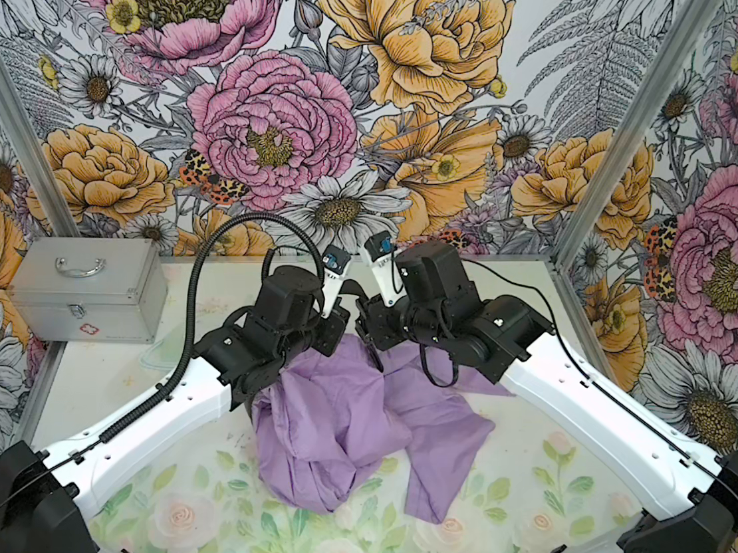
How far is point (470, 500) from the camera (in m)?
0.874
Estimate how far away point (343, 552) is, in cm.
82.2
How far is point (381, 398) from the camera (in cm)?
84.9
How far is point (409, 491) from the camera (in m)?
0.884
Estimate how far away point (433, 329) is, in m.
0.577
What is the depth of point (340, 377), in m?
0.876
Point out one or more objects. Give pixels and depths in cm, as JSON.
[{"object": "silver metal case", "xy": [89, 289], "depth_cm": 97.0}]
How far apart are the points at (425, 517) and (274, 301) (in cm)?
51.7
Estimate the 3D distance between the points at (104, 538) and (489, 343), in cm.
69.8
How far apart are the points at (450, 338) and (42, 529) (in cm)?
41.2
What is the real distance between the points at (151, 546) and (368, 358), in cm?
46.9
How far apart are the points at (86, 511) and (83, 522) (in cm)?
1.3
